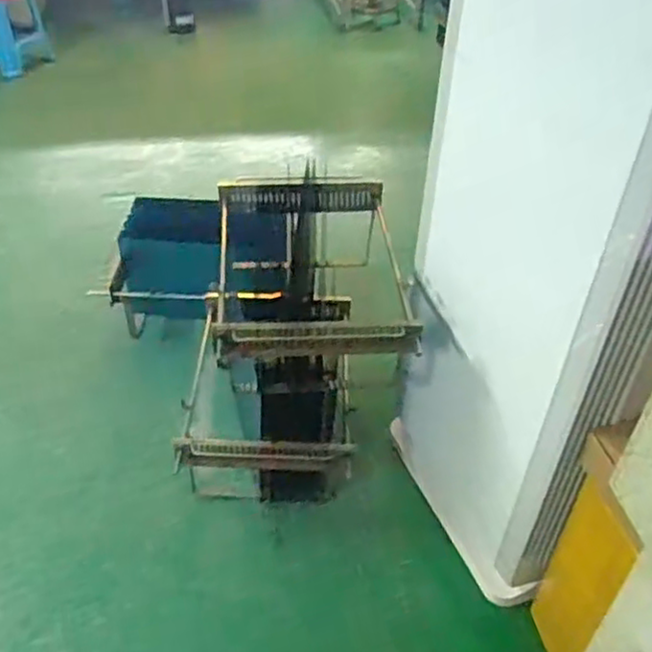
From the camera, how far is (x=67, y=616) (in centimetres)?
142.6

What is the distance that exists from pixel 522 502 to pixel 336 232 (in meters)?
0.82

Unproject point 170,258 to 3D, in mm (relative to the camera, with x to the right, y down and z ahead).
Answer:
(-475, -206, 2121)

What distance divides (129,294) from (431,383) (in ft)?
3.44

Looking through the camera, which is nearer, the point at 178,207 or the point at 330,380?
the point at 330,380

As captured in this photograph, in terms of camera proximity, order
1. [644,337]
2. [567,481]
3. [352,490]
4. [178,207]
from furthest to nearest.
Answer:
1. [178,207]
2. [352,490]
3. [567,481]
4. [644,337]

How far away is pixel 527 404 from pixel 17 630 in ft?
3.66

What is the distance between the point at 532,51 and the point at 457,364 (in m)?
0.67

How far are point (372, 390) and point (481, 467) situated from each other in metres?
0.45

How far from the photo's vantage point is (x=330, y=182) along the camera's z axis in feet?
5.70

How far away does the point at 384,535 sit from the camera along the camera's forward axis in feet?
5.31

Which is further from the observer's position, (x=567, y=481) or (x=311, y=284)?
(x=311, y=284)

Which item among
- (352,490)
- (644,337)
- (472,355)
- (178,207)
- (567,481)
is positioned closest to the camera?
(644,337)

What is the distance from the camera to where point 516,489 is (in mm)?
1425

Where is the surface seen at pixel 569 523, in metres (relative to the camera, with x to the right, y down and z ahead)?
(0.459, 0.372, 1.315)

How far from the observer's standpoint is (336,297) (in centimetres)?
188.7

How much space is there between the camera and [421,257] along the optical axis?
5.195 feet

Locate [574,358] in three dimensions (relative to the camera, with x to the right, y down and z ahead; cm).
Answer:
(41.2, 5.3, 115.3)

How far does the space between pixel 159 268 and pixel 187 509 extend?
0.79m

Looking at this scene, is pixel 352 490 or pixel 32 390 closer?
pixel 352 490

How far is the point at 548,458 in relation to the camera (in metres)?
1.30

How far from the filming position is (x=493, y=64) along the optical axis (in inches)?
45.73

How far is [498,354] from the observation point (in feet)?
4.46
